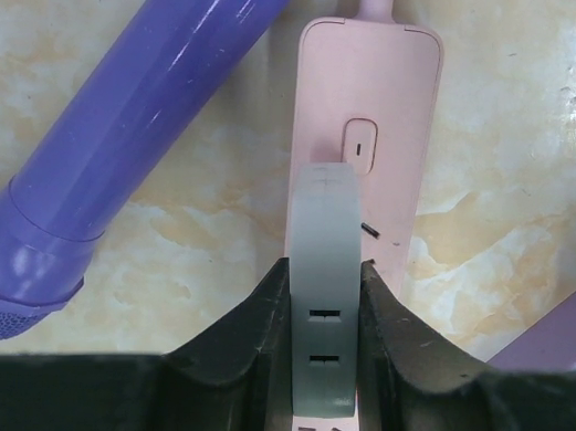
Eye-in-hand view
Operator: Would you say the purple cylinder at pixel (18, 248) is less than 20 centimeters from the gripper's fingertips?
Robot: yes
